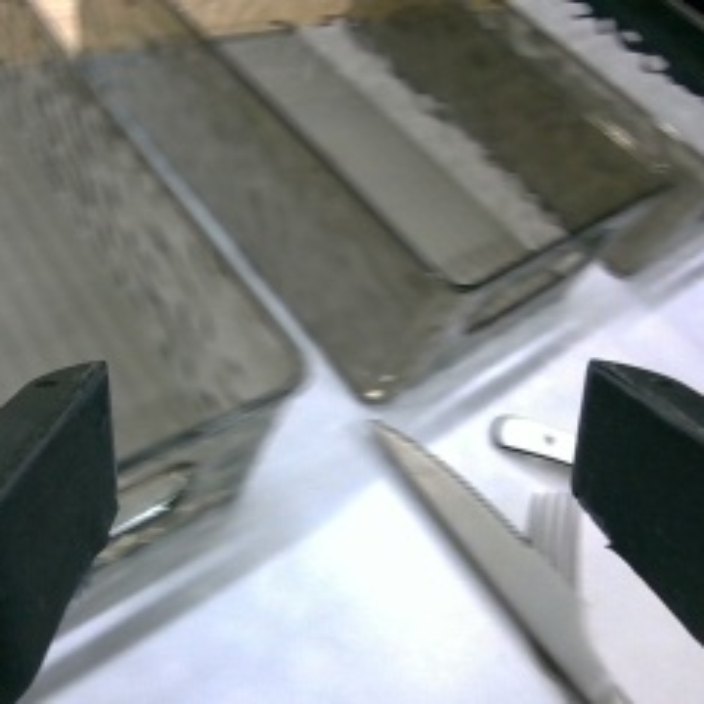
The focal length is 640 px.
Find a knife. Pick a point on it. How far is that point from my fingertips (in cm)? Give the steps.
Where the fingertips would meet: pixel (350, 394), depth ≈ 11.4 cm
Knife: pixel (535, 594), depth ≈ 22.1 cm
Forward = object depth - fingertip depth = 22.1 - 11.4 = 10.7 cm
Right of the fingertips ≈ 7.4 cm
Down from the fingertips ≈ 7.7 cm
Distance = √(forward² + right² + down²) = √(10.7² + 7.4² + 7.7²) = 15.1 cm
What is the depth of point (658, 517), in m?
0.081
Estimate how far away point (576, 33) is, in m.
0.462
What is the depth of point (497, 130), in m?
0.331
